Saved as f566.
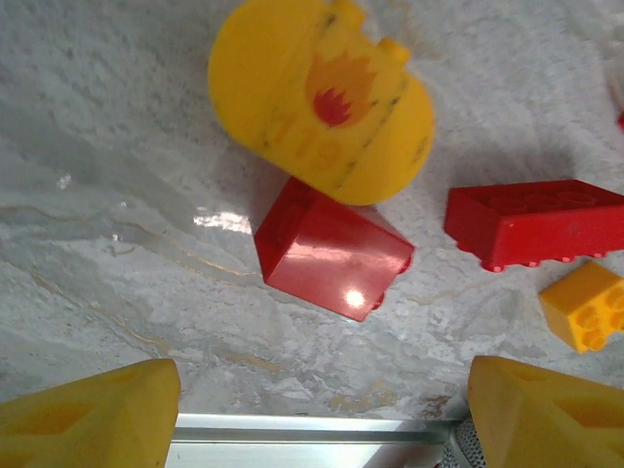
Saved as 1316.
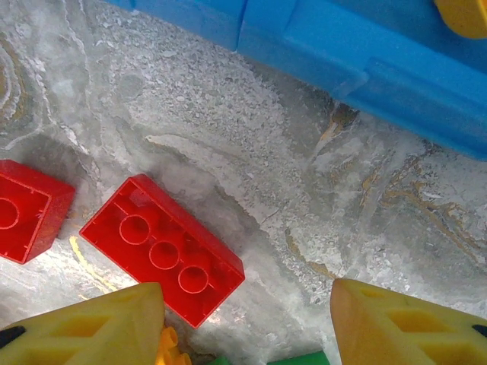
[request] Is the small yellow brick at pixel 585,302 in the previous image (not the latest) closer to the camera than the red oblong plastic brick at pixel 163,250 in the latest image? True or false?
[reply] False
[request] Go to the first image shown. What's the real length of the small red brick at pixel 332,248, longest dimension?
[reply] 2 inches
